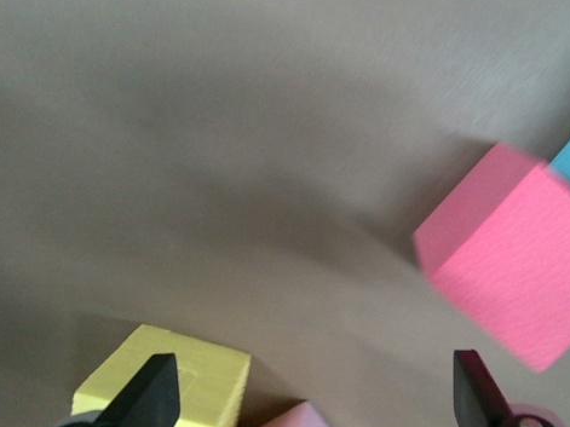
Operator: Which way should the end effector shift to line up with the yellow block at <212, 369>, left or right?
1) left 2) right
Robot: 1)
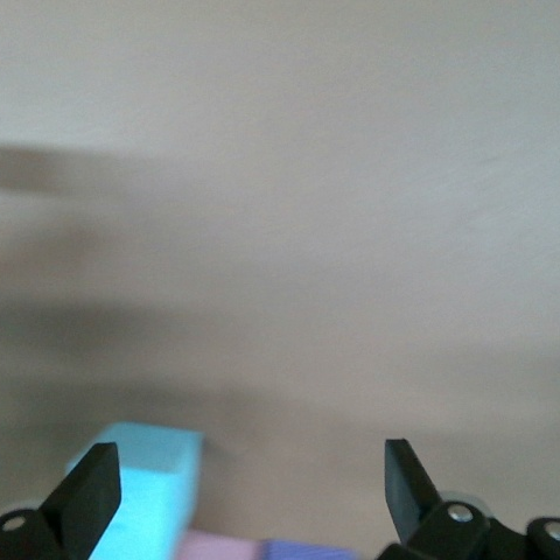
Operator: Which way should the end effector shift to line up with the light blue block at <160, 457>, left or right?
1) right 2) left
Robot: 2)
